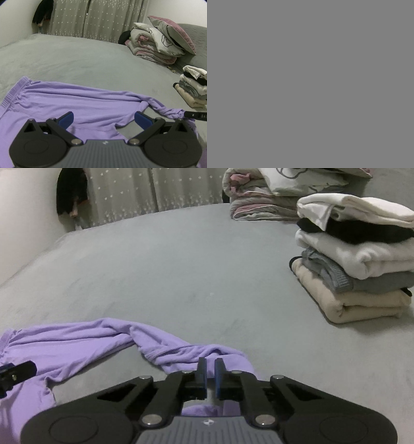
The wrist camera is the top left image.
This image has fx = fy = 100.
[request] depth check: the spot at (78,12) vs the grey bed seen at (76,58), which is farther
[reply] spot at (78,12)
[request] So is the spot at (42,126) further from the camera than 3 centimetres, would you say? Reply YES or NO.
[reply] YES
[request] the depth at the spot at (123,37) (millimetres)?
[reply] 1759
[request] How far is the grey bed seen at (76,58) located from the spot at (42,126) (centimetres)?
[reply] 44.5
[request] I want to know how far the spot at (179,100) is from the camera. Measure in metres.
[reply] 0.339
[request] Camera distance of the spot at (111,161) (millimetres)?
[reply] 40
